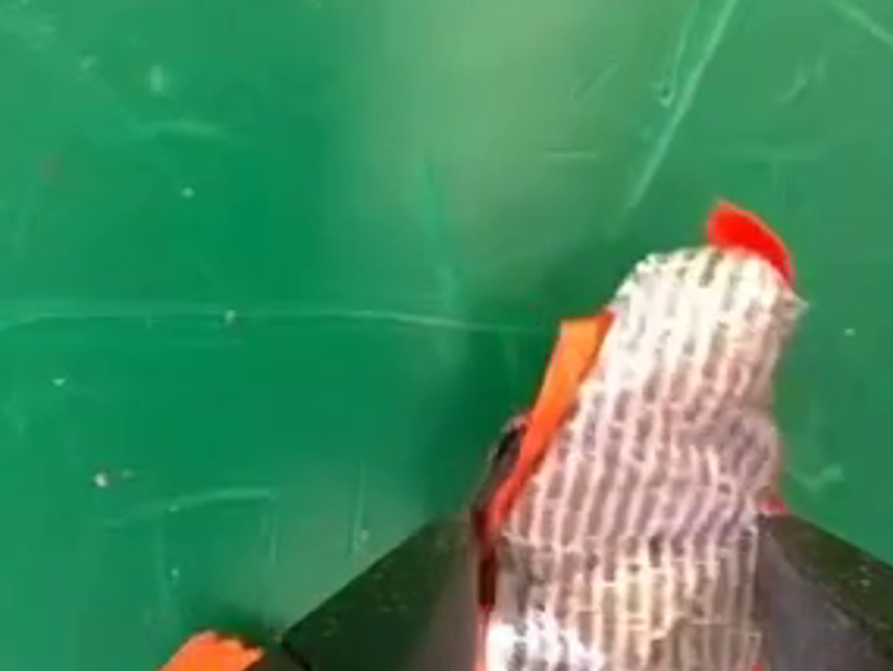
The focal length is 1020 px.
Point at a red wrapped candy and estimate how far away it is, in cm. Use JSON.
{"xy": [637, 515], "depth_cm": 10.3}
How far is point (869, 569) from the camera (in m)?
0.091
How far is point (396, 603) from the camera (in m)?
0.082
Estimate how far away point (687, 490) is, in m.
0.102
